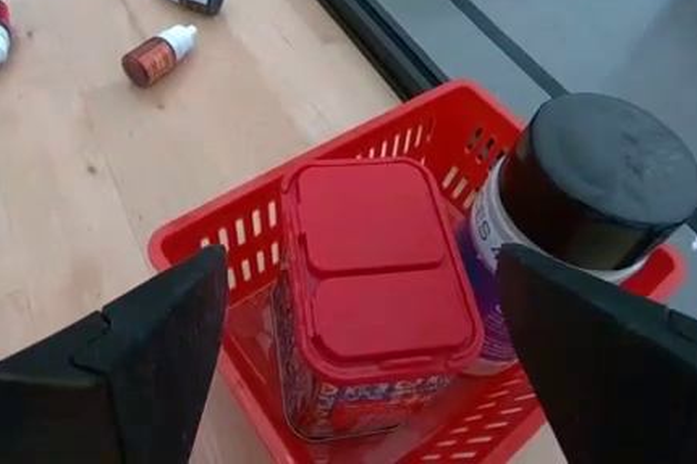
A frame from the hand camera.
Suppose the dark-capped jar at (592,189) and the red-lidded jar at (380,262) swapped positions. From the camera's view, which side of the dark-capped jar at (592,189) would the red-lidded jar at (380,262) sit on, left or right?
right
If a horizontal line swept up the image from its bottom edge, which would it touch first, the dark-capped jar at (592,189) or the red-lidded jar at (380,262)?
the red-lidded jar
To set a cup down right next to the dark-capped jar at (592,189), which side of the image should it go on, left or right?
right
